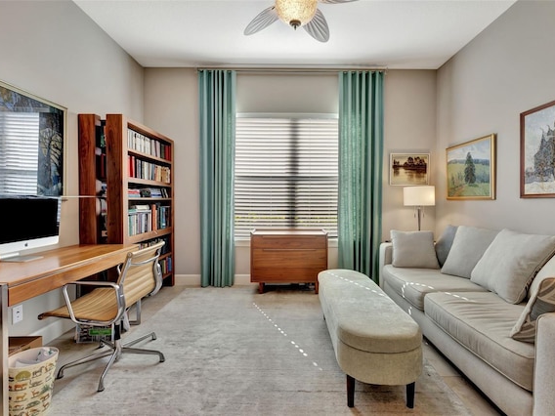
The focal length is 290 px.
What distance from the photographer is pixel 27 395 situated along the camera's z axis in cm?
157

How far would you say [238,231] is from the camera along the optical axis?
419cm

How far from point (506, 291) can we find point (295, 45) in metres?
3.19

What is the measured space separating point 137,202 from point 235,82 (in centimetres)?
208

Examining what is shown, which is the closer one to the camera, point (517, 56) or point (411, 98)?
point (517, 56)

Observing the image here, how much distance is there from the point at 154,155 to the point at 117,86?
0.90m

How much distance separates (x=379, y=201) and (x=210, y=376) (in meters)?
2.97

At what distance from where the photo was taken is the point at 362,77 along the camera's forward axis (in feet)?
12.9

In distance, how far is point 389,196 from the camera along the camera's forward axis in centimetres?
406

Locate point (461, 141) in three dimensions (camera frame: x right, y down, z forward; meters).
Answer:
(2.27, -0.82, 3.49)

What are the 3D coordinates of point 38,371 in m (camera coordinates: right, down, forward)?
(-1.28, 0.88, 1.60)

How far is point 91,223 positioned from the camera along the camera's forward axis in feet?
9.34

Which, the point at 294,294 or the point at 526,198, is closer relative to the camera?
the point at 526,198

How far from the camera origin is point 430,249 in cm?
311

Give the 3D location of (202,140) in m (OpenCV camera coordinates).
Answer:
(-1.01, -0.93, 3.99)

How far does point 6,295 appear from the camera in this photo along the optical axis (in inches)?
58.4

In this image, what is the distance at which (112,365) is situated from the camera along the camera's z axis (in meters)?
2.10

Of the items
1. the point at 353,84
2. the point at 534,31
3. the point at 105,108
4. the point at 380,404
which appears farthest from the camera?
the point at 353,84

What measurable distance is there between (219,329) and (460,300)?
201 centimetres

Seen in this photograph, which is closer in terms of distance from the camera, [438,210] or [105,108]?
[105,108]

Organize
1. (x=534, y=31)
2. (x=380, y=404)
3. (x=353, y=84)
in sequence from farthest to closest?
1. (x=353, y=84)
2. (x=534, y=31)
3. (x=380, y=404)

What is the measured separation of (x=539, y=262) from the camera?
6.31 ft

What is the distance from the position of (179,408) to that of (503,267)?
7.81ft
